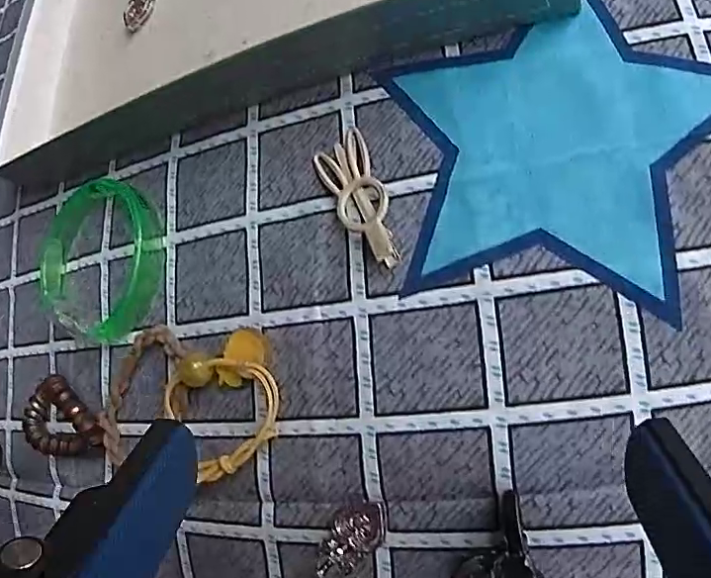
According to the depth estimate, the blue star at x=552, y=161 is 18.5cm from the camera.
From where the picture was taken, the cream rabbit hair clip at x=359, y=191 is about 21.1cm away.
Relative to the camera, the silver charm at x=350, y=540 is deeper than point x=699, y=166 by 2.6cm.
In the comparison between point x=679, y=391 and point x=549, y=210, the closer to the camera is point x=679, y=391.
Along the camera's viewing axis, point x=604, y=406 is 16.6cm out.
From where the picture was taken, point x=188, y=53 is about 26.5cm away.
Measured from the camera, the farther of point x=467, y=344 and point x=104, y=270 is point x=104, y=270.
